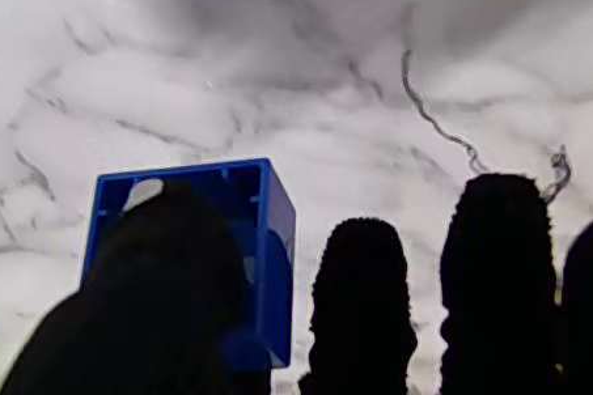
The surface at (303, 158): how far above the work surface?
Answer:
about 0.0cm
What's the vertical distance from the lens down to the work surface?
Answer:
about 11.2cm
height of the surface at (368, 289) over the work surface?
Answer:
about 5.0cm
